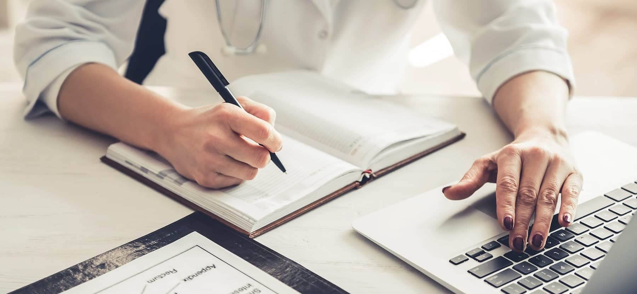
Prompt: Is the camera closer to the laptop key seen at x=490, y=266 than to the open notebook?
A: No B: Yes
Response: B: Yes

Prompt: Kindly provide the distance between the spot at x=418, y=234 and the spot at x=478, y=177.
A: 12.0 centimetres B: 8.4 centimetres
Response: B: 8.4 centimetres

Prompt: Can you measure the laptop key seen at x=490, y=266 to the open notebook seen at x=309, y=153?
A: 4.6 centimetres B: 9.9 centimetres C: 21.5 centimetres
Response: C: 21.5 centimetres

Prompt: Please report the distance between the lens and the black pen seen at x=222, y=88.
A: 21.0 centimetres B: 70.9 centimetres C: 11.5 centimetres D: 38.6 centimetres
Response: B: 70.9 centimetres

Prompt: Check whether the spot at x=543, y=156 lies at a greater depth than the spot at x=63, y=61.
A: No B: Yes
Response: A: No

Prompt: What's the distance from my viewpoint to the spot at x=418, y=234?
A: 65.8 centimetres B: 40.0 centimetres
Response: A: 65.8 centimetres

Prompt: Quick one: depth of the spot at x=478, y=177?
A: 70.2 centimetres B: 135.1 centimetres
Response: A: 70.2 centimetres

